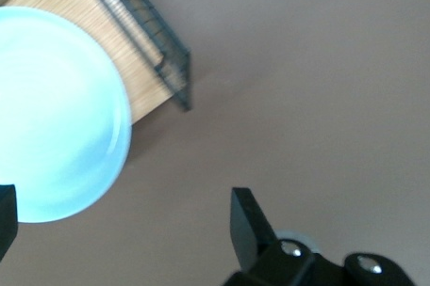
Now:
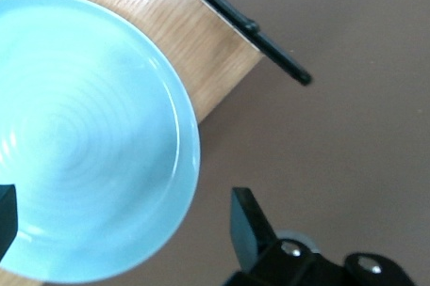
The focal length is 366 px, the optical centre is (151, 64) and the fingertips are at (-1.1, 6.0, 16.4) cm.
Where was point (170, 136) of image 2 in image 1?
[111, 128]
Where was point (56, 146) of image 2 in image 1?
[25, 119]
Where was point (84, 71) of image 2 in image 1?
[57, 69]
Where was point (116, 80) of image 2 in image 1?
[80, 81]
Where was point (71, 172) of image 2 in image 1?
[33, 140]
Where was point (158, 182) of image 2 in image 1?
[97, 160]
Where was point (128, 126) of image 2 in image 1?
[83, 115]
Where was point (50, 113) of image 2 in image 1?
[26, 94]
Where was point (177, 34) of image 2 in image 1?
[129, 58]
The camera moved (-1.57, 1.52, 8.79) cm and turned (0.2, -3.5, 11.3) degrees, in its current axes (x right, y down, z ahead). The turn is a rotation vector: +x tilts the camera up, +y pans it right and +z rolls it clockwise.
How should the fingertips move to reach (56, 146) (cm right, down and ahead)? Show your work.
Match in image 1: (25, 119)
Lens distortion: small
Without the rotation = (25, 119) rotated by (-0.2, 3.5, -11.3) degrees = (62, 140)
Parallax in x = 62 - 56 = 6 px, too small to triangulate
Depth ≈ 23.5 cm
Right of the camera = (x - centre x) * depth / focal length = (56 - 151) * 23.5 / 366 = -6.1 cm
Down from the camera = (y - centre y) * depth / focal length = (146 - 64) * 23.5 / 366 = 5.3 cm
Offset = (right, down, depth) - fingertips = (-6.1, 5.3, 23.5) - (-1.1, 6.0, 16.4) = (-5.0, -0.7, 7.1) cm
Between the fingers? no
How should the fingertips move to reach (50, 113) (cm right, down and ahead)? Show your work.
Match in image 1: (26, 94)
Lens distortion: small
Without the rotation = (26, 94) rotated by (-0.2, 3.5, -11.3) degrees = (59, 116)
Parallax in x = 59 - 50 = 9 px, too small to triangulate
Depth ≈ 23.2 cm
Right of the camera = (x - centre x) * depth / focal length = (50 - 151) * 23.2 / 366 = -6.4 cm
Down from the camera = (y - centre y) * depth / focal length = (113 - 64) * 23.2 / 366 = 3.1 cm
Offset = (right, down, depth) - fingertips = (-6.4, 3.1, 23.2) - (-1.1, 6.0, 16.4) = (-5.3, -2.9, 6.8) cm
Between the fingers? no
